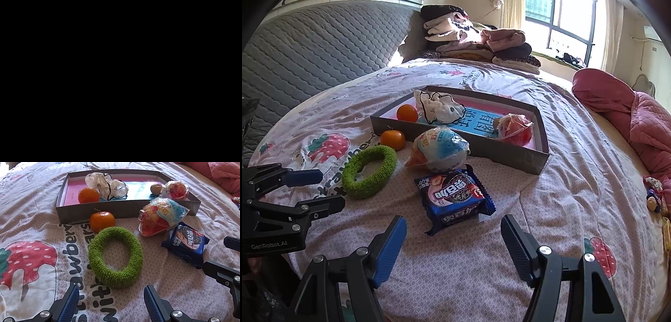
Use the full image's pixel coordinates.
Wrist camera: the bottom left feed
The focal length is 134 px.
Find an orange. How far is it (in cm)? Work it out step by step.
Location: (102, 221)
Opposite edges: (89, 225), (113, 216)
Apparent size = √((113 - 89)² + (225 - 216)²) = 26 px
True size ≈ 3.8 cm
Distance from the camera = focal length × true size / apparent size = 134 × 3.8 / 26 = 19.6 cm
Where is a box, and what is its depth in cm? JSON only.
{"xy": [130, 209], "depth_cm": 22.5}
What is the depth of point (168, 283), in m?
0.153
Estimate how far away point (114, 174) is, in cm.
37.2
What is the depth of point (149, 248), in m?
0.186
